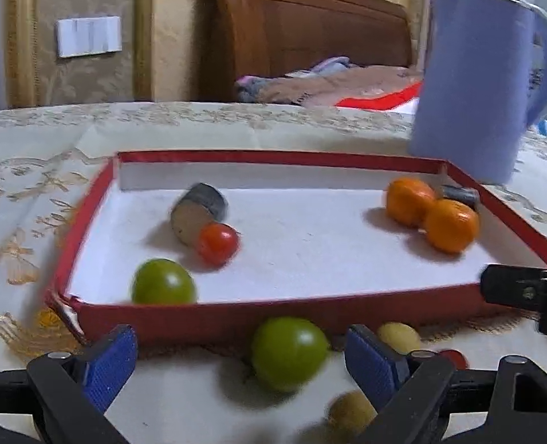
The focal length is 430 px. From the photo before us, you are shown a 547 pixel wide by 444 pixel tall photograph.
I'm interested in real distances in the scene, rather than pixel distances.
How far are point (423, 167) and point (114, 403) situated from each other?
342 millimetres

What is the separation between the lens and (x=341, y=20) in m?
1.697

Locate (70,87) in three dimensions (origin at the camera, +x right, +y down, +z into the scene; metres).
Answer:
(-0.461, -0.314, 0.875)

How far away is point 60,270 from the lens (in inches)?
7.53

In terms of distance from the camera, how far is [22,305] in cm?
20.7

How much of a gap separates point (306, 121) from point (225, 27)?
0.725 meters

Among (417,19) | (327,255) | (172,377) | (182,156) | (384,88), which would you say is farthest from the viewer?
(417,19)

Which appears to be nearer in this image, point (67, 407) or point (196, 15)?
point (67, 407)

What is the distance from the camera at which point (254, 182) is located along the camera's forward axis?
0.365m

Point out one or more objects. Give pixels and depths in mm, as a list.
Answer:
- green fruit (163,284): 198 mm
- blue electric kettle (472,89): 437 mm
- red-walled box (198,322): 187 mm
- red cherry tomato (217,244): 256 mm

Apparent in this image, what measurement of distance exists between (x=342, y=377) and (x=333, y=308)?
0.035m

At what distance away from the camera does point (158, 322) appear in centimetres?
18.3

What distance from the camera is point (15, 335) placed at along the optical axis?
0.187 metres

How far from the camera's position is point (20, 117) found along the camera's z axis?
0.541m

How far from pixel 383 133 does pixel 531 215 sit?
0.263 m

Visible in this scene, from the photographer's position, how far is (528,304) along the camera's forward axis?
16.2cm

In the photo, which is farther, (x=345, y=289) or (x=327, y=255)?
(x=327, y=255)

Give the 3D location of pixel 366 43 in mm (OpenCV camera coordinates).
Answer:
(459, -854, 1909)
